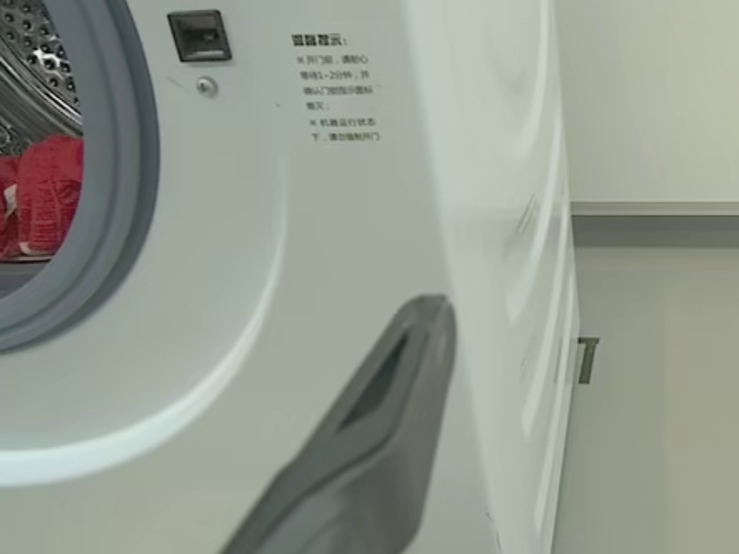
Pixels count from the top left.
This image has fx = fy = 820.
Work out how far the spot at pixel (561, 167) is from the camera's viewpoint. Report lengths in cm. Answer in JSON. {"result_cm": 75.0}
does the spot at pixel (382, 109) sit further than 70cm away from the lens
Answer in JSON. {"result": false}
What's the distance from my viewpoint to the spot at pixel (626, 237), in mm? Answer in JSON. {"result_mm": 1088}
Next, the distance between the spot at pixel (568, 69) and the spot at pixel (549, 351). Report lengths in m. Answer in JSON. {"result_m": 0.402}
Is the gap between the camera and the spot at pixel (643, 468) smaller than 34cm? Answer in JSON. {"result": false}
